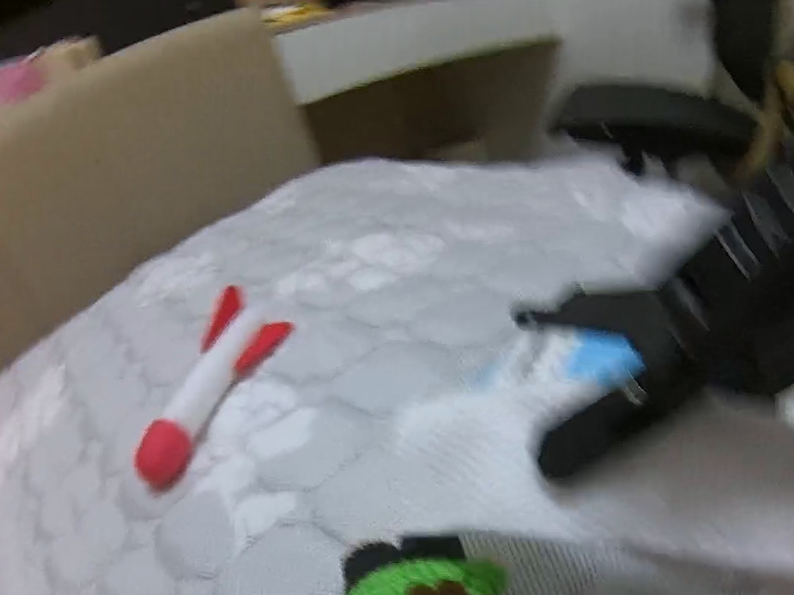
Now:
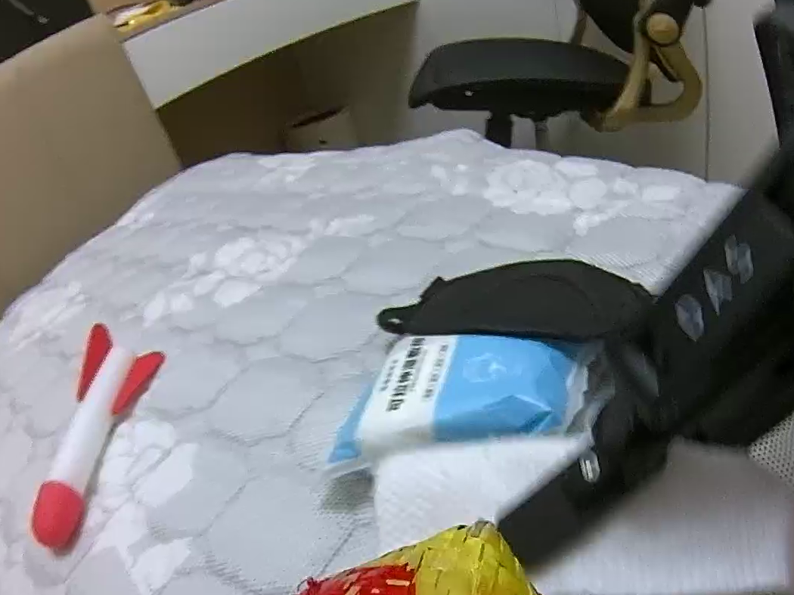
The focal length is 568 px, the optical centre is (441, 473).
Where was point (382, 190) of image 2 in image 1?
[522, 206]
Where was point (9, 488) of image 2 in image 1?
[113, 428]
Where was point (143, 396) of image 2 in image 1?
[267, 360]
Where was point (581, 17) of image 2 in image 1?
[717, 68]
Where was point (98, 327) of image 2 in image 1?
[230, 288]
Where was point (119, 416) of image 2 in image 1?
[241, 374]
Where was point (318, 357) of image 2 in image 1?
[450, 346]
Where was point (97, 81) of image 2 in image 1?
[247, 68]
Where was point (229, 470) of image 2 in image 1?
[348, 436]
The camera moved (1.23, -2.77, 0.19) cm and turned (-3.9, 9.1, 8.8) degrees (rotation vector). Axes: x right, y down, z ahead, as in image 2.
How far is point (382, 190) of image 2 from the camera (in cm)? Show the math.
Same point in image 1: (522, 206)
Lens distortion: too large to triangulate
Depth by eye ≈ 47.4 cm
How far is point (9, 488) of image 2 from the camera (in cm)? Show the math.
Same point in image 1: (113, 428)
Lens distortion: too large to triangulate
Depth by eye ≈ 33.8 cm
